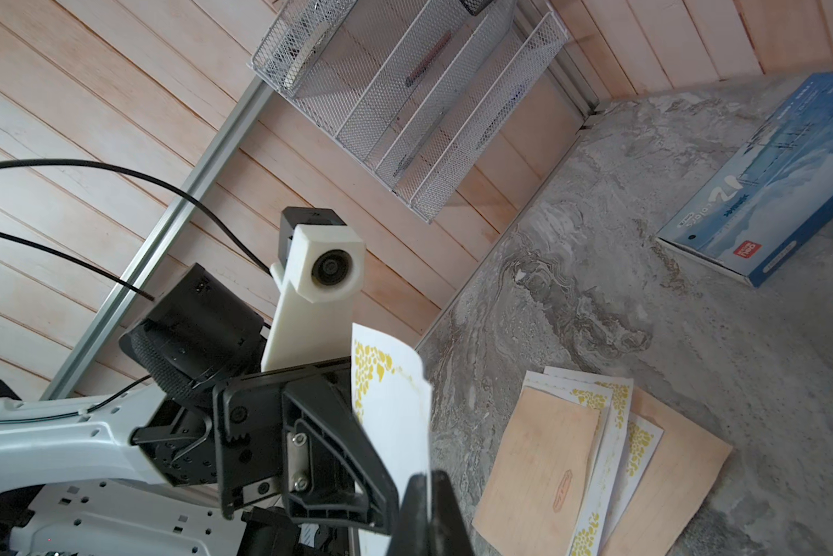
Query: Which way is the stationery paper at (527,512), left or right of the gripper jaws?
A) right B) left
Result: A)
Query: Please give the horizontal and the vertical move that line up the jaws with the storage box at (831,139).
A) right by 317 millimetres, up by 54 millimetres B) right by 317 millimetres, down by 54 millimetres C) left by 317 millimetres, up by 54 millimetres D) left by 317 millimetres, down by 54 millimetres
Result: A)
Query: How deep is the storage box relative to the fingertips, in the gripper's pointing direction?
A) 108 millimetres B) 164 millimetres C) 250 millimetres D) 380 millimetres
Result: C)
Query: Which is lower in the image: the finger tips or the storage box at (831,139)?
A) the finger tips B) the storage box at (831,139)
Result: A)
